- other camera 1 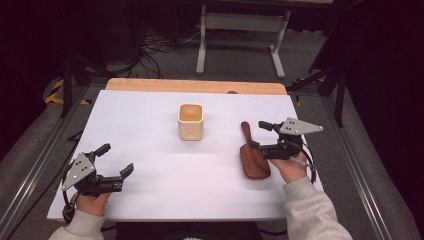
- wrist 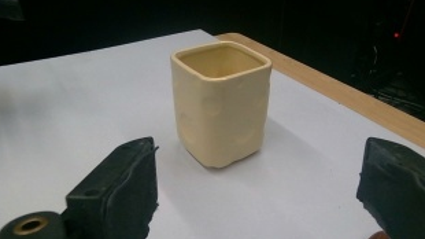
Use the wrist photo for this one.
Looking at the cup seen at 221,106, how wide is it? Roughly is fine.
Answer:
98 millimetres.
